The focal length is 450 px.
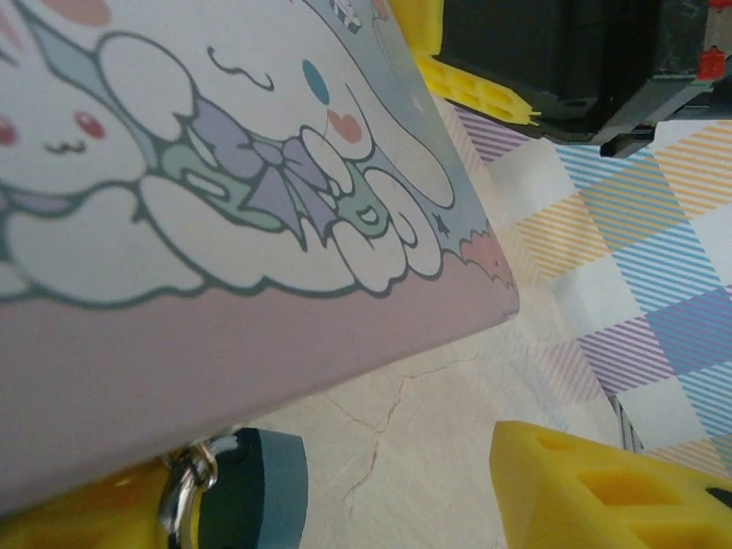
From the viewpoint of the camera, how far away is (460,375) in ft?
0.801

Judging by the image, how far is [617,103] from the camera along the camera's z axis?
4.64 inches

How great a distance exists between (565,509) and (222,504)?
0.060 m

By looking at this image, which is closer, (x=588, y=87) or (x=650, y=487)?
(x=650, y=487)

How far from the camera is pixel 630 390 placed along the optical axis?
1.924ft

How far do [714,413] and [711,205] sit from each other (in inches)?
10.13

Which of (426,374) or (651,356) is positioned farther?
(651,356)

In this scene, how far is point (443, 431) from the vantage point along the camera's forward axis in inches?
8.06

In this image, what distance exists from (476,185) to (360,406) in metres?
0.355

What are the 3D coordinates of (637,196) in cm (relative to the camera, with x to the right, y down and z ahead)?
(33.5, -9.6, 53.6)

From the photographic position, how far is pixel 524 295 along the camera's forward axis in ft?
1.399

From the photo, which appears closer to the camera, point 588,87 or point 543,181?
point 588,87

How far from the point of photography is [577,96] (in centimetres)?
12.3

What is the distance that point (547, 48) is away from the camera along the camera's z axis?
0.395 feet

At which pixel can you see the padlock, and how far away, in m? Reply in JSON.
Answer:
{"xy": [257, 498], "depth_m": 0.083}

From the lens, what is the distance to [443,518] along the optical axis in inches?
6.95

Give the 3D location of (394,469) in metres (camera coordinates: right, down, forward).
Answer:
(0.013, 0.072, 0.166)

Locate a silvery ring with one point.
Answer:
(181,486)

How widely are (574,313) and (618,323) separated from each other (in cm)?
5.2
